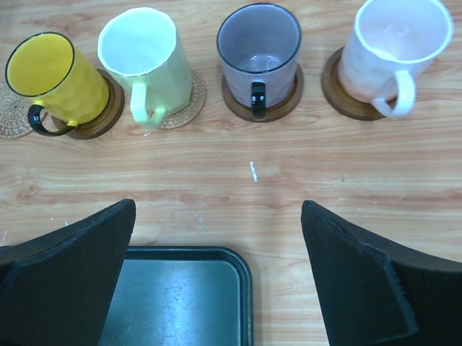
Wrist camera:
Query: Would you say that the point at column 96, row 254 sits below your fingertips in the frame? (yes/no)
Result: yes
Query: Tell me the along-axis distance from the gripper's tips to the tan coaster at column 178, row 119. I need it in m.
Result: 0.218 metres
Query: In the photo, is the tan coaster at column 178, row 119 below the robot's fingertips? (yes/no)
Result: no
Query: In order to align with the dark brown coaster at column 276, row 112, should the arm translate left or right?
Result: right
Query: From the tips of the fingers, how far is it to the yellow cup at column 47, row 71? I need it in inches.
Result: 13.7 inches
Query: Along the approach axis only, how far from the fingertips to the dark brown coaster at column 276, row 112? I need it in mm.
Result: 209 millimetres
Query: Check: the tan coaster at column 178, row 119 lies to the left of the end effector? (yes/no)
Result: yes
